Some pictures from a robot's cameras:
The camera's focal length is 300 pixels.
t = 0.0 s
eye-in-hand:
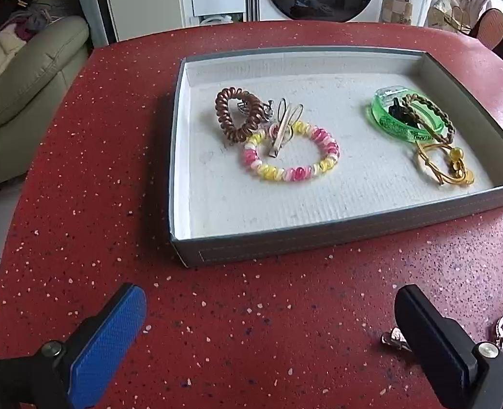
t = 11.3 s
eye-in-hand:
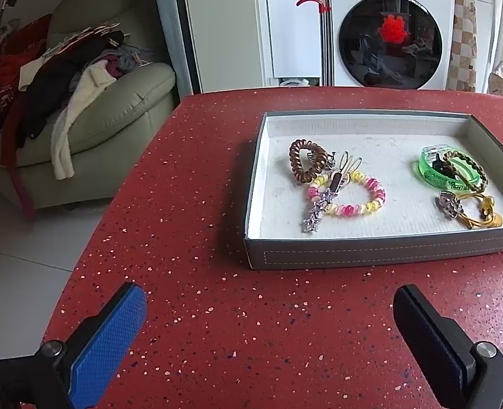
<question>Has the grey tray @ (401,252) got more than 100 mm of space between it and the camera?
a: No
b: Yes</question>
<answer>b</answer>
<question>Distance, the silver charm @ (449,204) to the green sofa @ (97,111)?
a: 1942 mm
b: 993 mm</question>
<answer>b</answer>
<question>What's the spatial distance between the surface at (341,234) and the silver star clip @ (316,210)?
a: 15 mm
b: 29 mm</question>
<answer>b</answer>
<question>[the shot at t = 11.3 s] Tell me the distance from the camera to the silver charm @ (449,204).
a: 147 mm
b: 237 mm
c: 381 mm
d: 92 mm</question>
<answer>b</answer>
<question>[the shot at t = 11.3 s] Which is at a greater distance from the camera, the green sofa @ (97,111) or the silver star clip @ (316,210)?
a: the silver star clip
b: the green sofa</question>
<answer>b</answer>
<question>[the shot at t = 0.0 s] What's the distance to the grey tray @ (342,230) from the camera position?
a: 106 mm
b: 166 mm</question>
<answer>b</answer>
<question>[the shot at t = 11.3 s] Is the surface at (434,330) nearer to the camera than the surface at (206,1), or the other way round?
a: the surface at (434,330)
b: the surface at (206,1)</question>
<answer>a</answer>
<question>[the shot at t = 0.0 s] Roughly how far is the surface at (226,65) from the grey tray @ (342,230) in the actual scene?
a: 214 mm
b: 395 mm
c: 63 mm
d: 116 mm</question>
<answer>a</answer>
